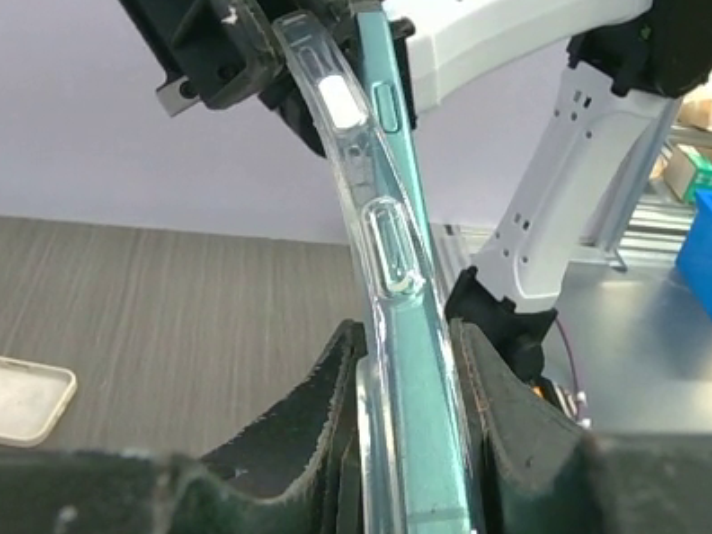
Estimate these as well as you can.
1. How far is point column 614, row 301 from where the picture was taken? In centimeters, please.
approx. 84.3 centimeters
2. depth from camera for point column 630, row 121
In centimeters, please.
approx. 46.7 centimeters
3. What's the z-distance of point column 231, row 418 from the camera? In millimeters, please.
approx. 618 millimeters
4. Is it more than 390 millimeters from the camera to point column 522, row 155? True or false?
true
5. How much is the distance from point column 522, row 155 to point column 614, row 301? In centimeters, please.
approx. 21.3 centimeters
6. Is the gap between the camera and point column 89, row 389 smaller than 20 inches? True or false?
false
